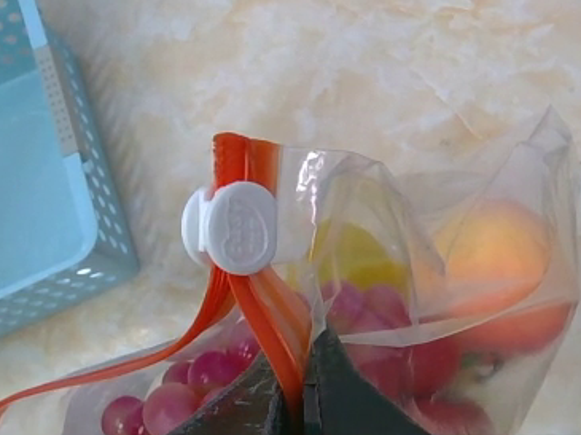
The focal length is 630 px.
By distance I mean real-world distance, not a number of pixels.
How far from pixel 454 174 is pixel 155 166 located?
20.9 centimetres

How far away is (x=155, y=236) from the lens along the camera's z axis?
0.438 metres

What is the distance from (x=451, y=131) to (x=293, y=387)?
34.4 cm

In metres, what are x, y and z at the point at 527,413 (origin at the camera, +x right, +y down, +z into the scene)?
(0.139, 0.115, 0.354)

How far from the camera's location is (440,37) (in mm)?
436

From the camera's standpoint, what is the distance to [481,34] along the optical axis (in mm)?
430

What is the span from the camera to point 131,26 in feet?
1.613

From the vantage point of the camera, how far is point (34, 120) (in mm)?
483

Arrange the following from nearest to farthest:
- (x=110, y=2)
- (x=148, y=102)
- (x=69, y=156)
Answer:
(x=69, y=156) < (x=148, y=102) < (x=110, y=2)

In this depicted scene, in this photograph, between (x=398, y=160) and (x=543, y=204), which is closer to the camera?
(x=543, y=204)

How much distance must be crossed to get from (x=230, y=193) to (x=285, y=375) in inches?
1.25

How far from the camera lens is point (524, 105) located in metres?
0.410

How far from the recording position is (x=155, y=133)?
0.462 metres

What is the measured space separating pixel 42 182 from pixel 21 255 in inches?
2.19

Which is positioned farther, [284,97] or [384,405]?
[284,97]

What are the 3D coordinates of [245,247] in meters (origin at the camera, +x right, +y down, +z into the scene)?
(-0.008, 0.005, 0.107)

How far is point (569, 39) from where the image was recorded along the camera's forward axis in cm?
41.6

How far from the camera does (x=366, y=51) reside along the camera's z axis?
0.444 meters

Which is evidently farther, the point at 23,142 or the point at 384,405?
the point at 23,142

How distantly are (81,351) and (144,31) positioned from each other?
243 millimetres

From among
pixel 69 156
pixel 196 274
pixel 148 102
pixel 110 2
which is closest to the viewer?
pixel 69 156

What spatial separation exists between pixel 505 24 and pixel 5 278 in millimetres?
393

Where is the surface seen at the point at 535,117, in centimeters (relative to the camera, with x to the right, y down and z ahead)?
(16.1, -6.6, 40.5)
